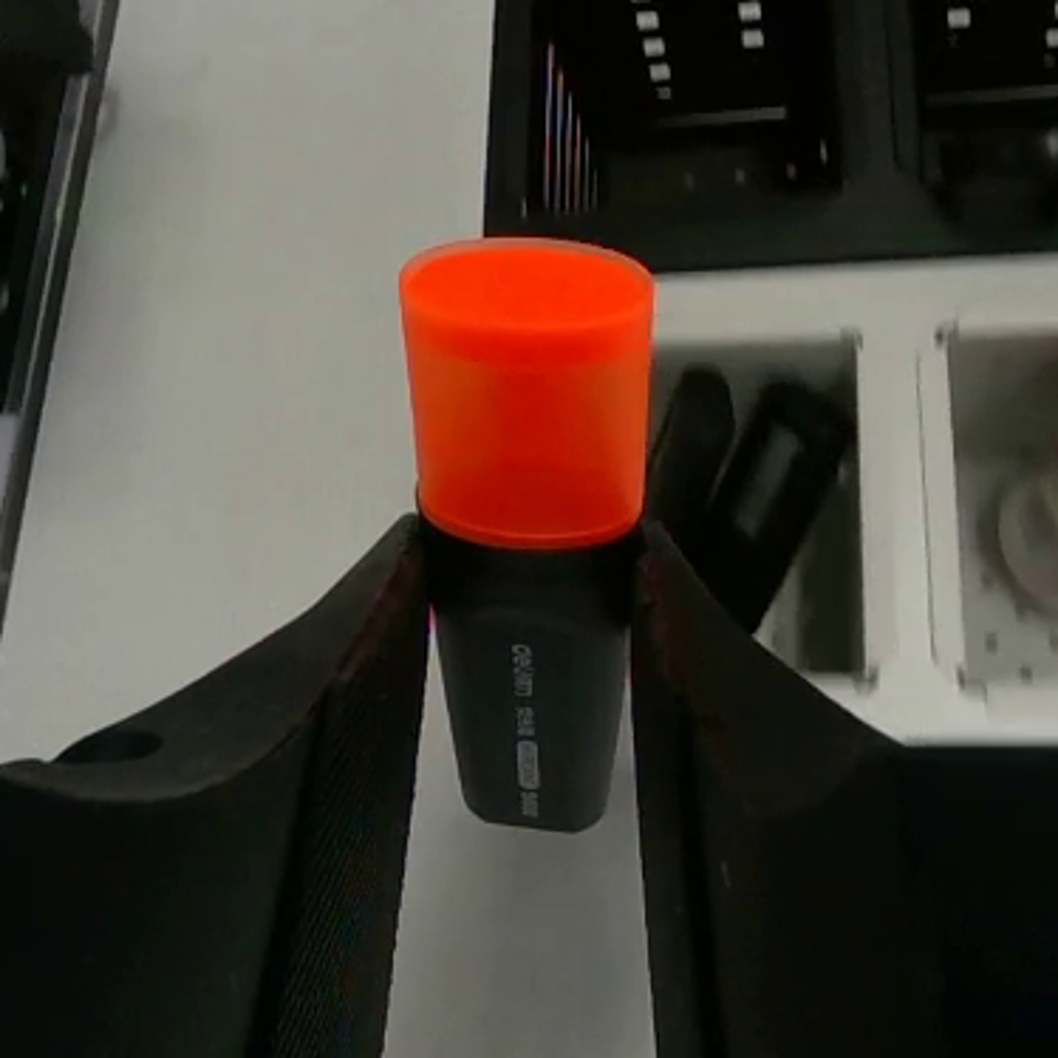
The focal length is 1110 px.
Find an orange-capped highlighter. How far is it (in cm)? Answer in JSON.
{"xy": [527, 335], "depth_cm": 11.4}
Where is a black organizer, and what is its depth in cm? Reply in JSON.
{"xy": [1048, 52], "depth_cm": 32.3}
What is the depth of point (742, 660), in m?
0.097
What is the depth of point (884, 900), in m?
0.034
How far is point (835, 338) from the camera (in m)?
0.242
